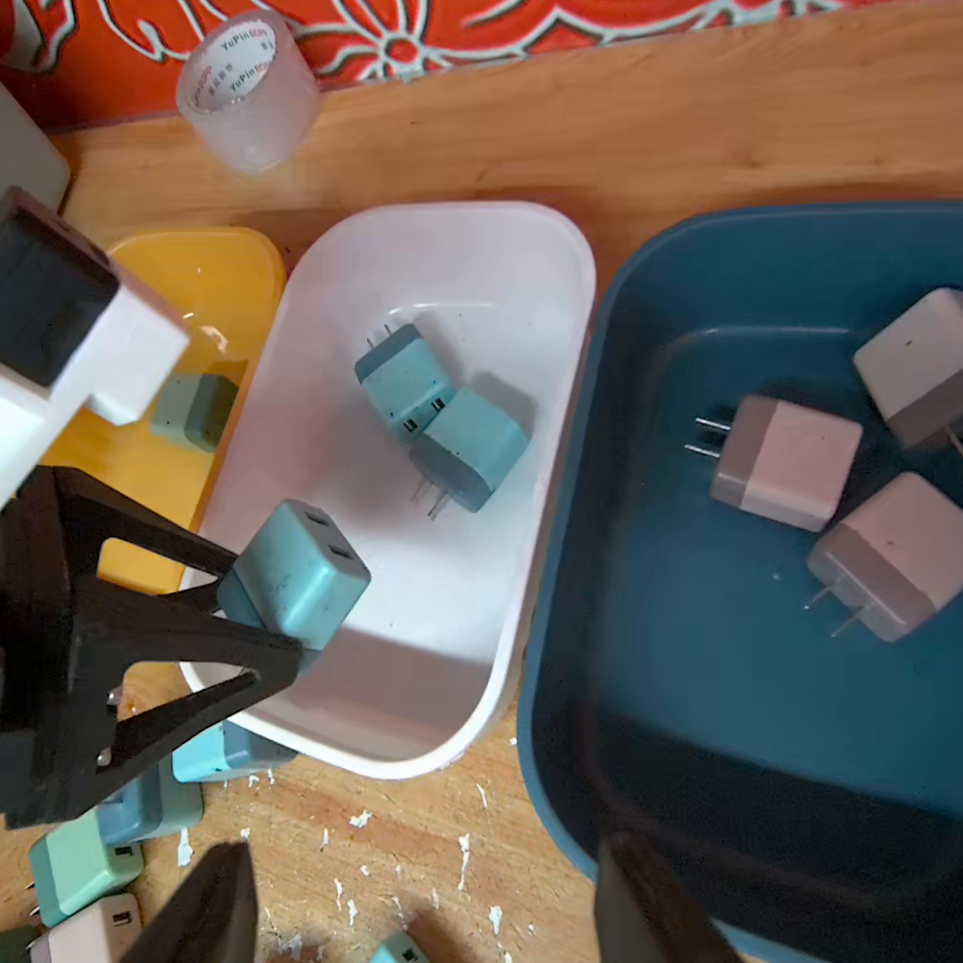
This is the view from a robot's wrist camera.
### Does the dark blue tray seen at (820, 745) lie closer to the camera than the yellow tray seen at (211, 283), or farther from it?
closer

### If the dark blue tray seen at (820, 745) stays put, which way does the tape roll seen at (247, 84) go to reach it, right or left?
right

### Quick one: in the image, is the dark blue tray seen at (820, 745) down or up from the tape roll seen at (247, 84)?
down

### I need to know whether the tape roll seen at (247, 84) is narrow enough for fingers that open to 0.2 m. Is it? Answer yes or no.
Yes.

